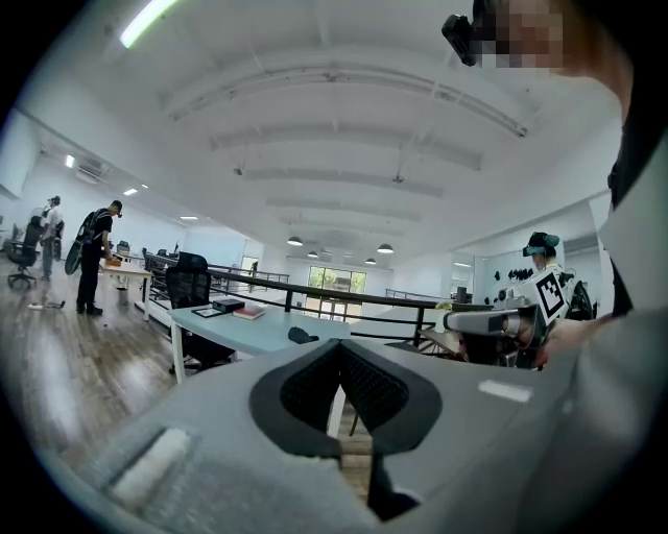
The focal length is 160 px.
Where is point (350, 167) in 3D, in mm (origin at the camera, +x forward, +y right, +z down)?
(3335, 340, -2254)

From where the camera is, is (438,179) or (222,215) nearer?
(438,179)

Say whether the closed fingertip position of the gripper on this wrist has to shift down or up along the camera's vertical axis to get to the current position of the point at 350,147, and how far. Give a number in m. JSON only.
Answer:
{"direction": "up", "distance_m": 2.385}

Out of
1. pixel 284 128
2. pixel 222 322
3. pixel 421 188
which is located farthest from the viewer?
pixel 421 188

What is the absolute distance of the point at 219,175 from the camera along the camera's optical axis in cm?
305.2

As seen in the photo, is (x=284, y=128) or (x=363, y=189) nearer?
(x=284, y=128)

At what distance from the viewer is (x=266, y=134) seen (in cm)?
241.0

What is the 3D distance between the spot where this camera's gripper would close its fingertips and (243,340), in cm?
83.2

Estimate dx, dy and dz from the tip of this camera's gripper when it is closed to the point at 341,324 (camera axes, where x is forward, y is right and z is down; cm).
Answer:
(122.6, 4.7, 48.8)

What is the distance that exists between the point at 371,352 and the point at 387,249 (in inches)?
195.77

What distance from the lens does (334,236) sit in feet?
21.642

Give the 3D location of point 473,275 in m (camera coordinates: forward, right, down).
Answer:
(3.910, 4.206, 0.372)

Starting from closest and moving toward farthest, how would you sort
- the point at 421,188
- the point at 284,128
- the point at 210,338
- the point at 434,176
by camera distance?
1. the point at 210,338
2. the point at 284,128
3. the point at 434,176
4. the point at 421,188

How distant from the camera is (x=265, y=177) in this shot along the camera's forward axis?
381.9 centimetres

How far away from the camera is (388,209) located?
4599 millimetres

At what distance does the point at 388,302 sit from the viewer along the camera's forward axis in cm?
153.4

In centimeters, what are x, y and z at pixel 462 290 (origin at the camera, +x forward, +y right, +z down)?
(278.0, 269.0, 56.7)

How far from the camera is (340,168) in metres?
3.411

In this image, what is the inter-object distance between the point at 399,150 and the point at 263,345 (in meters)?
3.499

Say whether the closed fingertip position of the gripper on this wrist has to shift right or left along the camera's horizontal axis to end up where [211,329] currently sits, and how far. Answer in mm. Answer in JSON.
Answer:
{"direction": "left", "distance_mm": 696}

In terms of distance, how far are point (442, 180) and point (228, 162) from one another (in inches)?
201.03

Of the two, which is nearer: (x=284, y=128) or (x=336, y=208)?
(x=284, y=128)

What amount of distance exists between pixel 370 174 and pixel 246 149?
2.910m

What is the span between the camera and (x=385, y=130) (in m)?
2.162

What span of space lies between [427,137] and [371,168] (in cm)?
141.2

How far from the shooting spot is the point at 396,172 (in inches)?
125.47

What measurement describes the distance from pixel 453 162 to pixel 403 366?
371.5cm
